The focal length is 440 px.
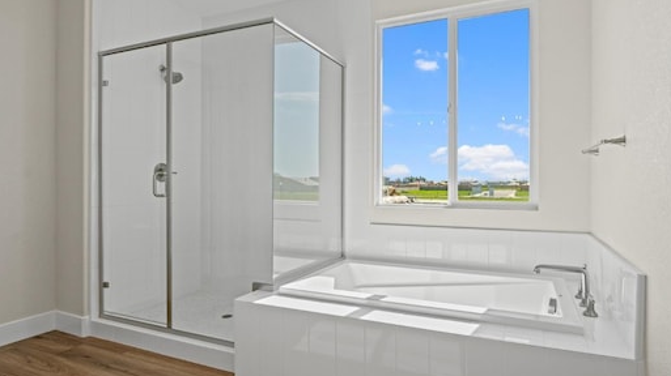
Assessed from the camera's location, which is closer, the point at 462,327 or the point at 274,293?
the point at 462,327

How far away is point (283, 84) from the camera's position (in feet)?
8.27

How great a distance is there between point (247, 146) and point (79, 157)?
125 cm

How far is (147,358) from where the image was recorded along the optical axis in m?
2.60

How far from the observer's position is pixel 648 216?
1.43m

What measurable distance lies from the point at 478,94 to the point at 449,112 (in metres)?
0.22

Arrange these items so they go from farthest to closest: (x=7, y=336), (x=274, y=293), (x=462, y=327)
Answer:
(x=7, y=336) > (x=274, y=293) > (x=462, y=327)

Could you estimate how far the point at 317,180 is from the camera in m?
2.91

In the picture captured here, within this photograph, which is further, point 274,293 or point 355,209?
point 355,209

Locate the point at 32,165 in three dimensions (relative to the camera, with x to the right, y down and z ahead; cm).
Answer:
(-197, -15, 294)

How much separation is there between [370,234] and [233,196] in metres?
0.98

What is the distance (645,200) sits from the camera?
1.46 m

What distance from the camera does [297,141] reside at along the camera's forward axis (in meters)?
2.68

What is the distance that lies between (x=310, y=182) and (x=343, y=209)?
0.44 meters

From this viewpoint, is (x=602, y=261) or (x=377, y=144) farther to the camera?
(x=377, y=144)

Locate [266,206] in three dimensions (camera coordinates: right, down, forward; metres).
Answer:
(-0.39, 0.11, 2.51)

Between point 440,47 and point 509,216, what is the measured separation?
1222 mm

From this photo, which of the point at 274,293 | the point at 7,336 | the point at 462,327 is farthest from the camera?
the point at 7,336

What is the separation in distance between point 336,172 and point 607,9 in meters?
1.81

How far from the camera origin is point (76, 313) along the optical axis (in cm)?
298

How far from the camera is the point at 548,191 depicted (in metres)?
2.60

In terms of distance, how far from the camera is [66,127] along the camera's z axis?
3.03m

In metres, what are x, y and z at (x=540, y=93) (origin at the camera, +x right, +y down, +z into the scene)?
(1.25, -0.58, 2.61)
